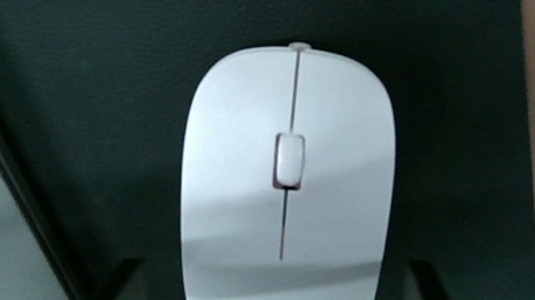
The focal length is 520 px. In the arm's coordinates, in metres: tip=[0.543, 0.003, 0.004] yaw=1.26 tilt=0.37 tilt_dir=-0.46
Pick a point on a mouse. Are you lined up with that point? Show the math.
Mouse: at (285, 197)
Where the gripper would land: (277, 275)
Gap right in the picture ≈ 0.004 m
Gap up in the picture ≈ 0.031 m
Picture right, in the arm's axes = (cos(yaw), sin(yaw)) = (cos(1.26), sin(1.26)) = (0.306, 0.952)
Picture up, in the arm's axes = (-sin(yaw), cos(yaw)) = (-0.952, 0.306)
Move = gap right × picture right + gap up × picture up = 0.004 × (0.306, 0.952) + 0.031 × (-0.952, 0.306) = (-0.028, 0.013) m
Target = tip + move = (0.543, 0.003) + (-0.028, 0.013) = (0.515, 0.016) m
Distance to move = √((-0.028)² + 0.013²) = 0.031 m
Lined up (within 0.02 m)? 0.031 ≥ 0.02, so no
